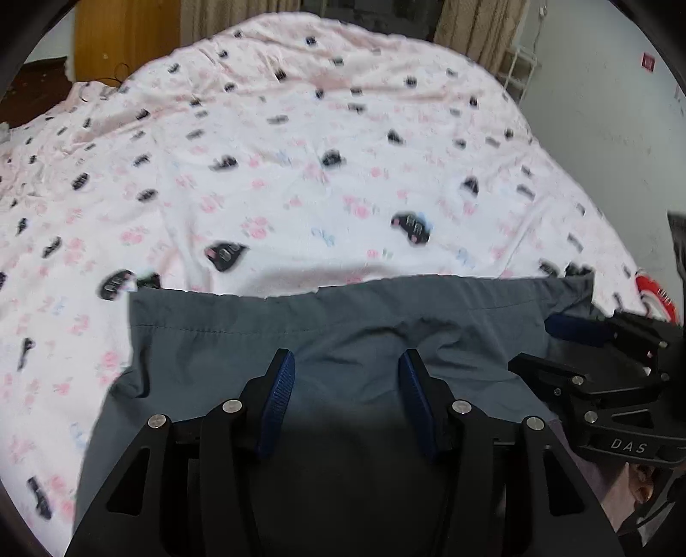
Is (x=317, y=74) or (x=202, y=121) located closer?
(x=202, y=121)

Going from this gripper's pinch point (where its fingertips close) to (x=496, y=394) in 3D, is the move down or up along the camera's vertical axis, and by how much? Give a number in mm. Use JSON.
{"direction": "down", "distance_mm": 23}

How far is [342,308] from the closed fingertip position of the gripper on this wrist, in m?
0.025

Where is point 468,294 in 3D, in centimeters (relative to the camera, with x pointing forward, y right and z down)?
(14.1, 7.3, 0.3)

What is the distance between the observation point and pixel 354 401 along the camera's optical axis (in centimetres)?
11.3

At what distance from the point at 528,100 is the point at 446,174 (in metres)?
1.869

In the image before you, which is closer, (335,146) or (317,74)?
(335,146)

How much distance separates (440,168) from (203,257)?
0.272m

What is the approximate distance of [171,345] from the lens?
0.112 m

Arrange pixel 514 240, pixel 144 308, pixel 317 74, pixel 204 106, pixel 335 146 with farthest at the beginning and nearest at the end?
1. pixel 317 74
2. pixel 204 106
3. pixel 335 146
4. pixel 514 240
5. pixel 144 308

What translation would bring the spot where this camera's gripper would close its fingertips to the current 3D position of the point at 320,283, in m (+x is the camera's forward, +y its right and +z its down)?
(0.027, -0.014, -0.038)

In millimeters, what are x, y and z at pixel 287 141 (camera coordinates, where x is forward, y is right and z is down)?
(271, -67, -176)

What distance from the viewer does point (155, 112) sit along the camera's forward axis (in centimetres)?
35.6

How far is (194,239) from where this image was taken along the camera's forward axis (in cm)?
16.5

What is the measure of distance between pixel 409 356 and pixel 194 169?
271mm

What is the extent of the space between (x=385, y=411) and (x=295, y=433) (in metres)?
0.041

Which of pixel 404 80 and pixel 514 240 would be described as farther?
pixel 404 80

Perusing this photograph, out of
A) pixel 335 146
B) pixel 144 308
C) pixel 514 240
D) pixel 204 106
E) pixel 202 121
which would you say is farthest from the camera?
pixel 204 106

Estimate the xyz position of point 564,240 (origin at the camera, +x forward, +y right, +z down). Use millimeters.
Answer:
(254, 296, -65)

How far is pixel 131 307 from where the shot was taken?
111 mm

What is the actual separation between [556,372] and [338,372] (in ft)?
0.392

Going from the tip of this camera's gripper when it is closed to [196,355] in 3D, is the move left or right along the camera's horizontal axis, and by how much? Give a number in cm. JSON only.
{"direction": "left", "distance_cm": 7.4}

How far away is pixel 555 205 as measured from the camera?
30.6 cm

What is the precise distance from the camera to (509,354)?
0.134 m

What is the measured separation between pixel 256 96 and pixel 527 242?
527 mm

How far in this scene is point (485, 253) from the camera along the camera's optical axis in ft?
0.662

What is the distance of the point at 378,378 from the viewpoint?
4.69 inches
